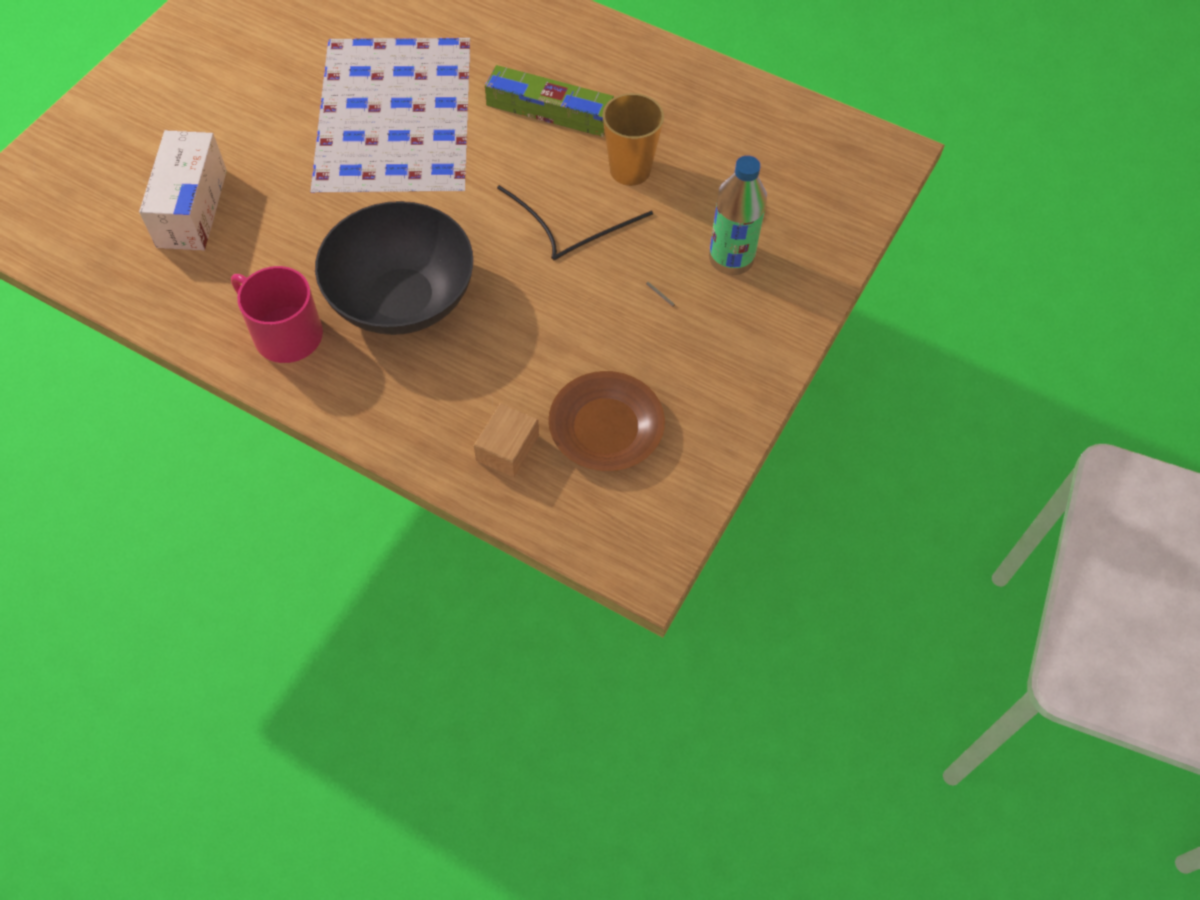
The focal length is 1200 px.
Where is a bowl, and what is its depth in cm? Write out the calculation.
Location: (394, 267)
Opposite edges: (315, 268), (472, 268)
Apparent size = 472 - 315 = 157 px
Actual size ≈ 19.6 cm
Distance = focal length × actual size / apparent size = 1200 × 19.6 / 157 = 149.8 cm
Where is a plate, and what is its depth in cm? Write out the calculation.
Location: (606, 420)
Opposite edges: (548, 421), (664, 421)
Apparent size = 664 - 548 = 116 px
Actual size ≈ 14.0 cm
Distance = focal length × actual size / apparent size = 1200 × 14.0 / 116 = 144.8 cm
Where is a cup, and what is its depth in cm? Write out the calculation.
Location: (633, 122)
Opposite edges: (633, 93), (633, 185)
Apparent size = 185 - 93 = 92 px
Actual size ≈ 12.0 cm
Distance = focal length × actual size / apparent size = 1200 × 12.0 / 92 = 156.5 cm
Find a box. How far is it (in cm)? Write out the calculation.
Location: (546, 100)
Opposite edges: (485, 84), (602, 114)
Apparent size = √((602 - 485)² + (114 - 84)²) = 121 px
Actual size ≈ 17.3 cm
Distance = focal length × actual size / apparent size = 1200 × 17.3 / 121 = 171.6 cm
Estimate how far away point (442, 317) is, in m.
1.479
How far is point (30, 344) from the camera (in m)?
2.367
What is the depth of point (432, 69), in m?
1.754
